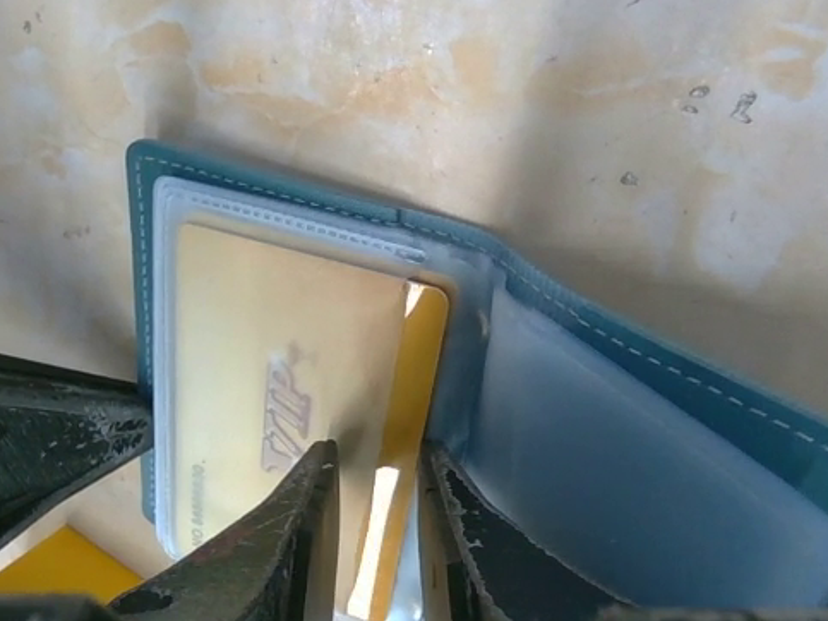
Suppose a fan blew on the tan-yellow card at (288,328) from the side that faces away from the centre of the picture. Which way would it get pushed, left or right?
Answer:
right
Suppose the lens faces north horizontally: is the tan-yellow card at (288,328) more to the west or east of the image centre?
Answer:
west
